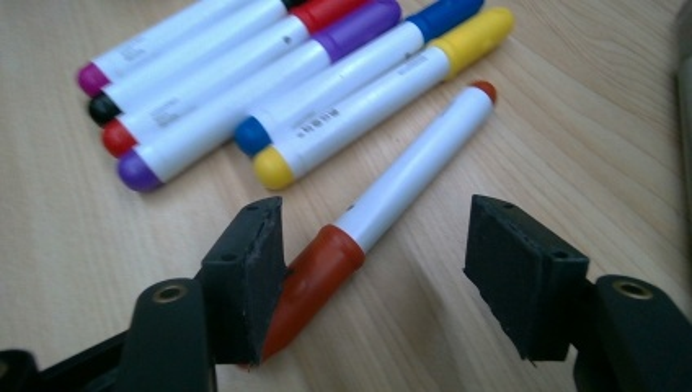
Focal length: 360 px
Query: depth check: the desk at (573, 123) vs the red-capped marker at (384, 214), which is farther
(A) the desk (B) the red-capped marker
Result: (A)
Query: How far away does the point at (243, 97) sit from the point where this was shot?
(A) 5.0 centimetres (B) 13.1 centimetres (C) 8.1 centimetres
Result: (B)
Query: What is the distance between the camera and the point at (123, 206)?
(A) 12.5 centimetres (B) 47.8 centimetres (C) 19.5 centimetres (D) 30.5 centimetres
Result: (A)
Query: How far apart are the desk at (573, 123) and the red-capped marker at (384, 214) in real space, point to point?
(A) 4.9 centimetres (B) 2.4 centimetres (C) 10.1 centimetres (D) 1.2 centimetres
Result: (C)
